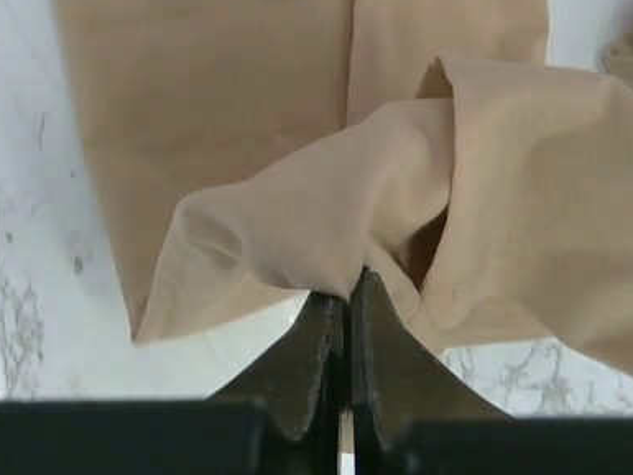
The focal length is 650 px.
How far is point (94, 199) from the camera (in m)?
0.262
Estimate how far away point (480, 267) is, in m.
0.183
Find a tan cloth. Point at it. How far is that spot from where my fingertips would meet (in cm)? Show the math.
Where the fingertips would meet: pixel (349, 286), depth ≈ 14.9 cm
Tan cloth: pixel (582, 219), depth ≈ 18.4 cm
Forward = object depth - fingertip depth = 18.4 - 14.9 = 3.5 cm
Right of the fingertips ≈ 6.6 cm
Down from the fingertips ≈ -1.5 cm
Distance = sqrt(forward^2 + right^2 + down^2) = sqrt(3.5^2 + 6.6^2 + (-1.5)^2) = 7.6 cm
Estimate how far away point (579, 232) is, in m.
0.185
